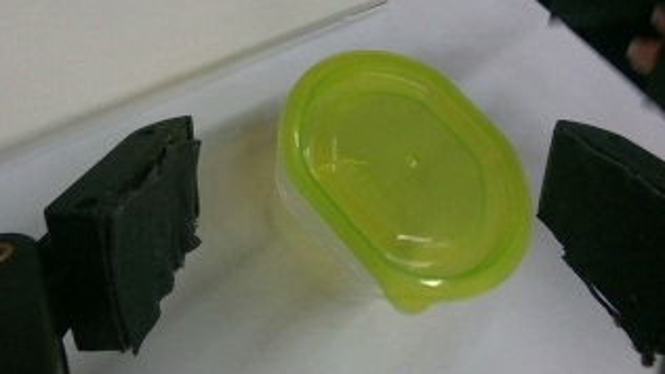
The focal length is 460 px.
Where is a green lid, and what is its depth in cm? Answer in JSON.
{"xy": [400, 164], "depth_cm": 17.7}
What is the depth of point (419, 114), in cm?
19.8
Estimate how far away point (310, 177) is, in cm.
14.7
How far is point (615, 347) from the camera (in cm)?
24.4
